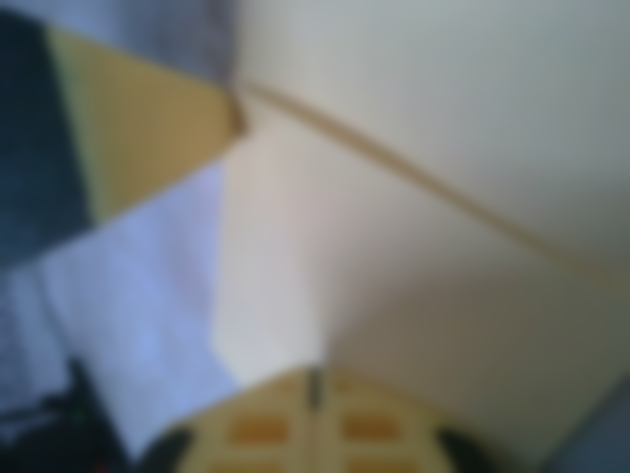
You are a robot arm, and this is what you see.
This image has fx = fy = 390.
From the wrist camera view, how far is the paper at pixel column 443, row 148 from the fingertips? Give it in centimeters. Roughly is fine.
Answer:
~6 cm
